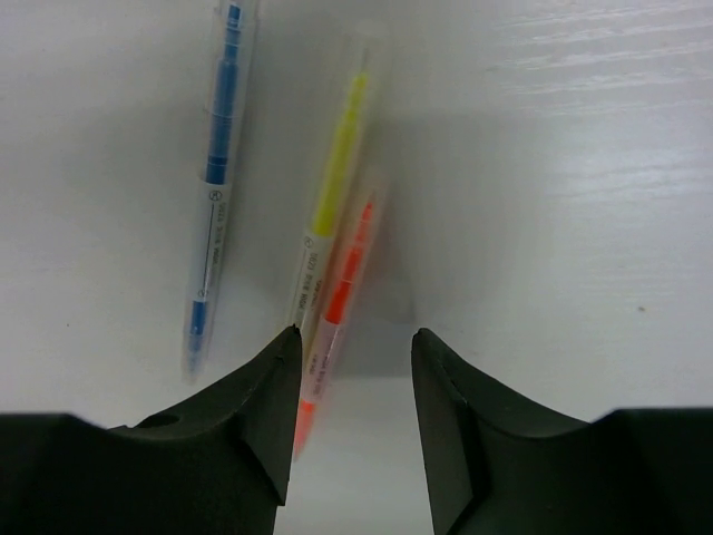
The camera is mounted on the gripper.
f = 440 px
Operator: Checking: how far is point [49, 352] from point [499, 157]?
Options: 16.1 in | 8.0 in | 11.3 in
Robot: 8.0 in
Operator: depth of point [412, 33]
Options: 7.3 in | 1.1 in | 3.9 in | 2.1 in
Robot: 3.9 in
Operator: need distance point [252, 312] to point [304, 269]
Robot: 1.3 in
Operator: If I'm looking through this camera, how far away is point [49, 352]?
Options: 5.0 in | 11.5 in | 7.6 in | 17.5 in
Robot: 7.6 in
